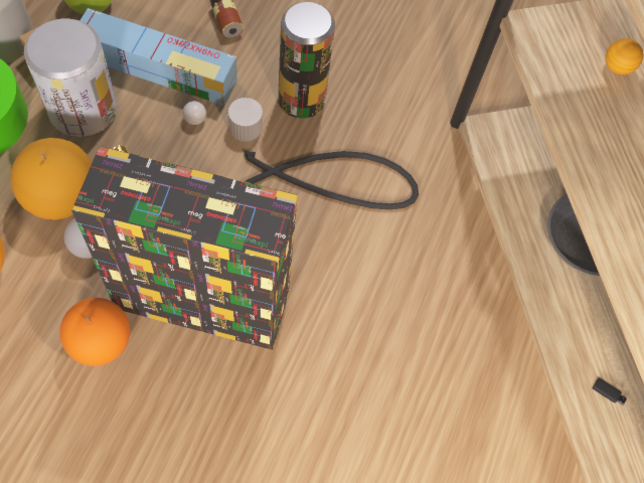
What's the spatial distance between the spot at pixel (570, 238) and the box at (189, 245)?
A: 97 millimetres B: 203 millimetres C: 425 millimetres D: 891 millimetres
C

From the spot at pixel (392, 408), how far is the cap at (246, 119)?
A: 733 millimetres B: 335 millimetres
B

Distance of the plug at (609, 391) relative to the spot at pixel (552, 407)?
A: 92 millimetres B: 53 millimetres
B

